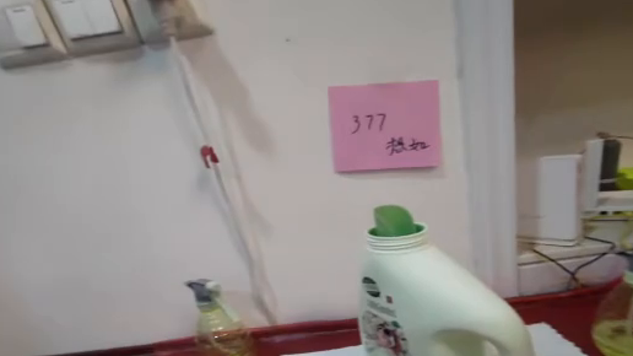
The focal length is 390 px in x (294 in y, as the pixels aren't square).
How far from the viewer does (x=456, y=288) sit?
290mm

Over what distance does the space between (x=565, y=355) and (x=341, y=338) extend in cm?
29.7

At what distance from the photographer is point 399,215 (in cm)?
34.4

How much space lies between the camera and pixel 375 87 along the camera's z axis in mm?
519

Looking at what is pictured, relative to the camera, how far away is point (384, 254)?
1.076 feet

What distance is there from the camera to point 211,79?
508mm

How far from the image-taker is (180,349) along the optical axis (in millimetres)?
540

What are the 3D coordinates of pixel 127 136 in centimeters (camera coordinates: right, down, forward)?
(-24.3, -6.7, 52.2)

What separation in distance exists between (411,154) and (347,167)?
3.41 inches

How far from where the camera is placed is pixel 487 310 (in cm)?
27.8

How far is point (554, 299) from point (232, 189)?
51.8cm

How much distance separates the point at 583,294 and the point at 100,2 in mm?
794

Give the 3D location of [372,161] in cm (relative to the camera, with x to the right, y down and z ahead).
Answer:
(7.4, -2.6, 53.2)

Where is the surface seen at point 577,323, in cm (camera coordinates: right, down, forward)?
(37.8, 27.4, 51.2)

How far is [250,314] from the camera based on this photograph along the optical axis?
56.7cm

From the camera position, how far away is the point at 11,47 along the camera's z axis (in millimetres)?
493
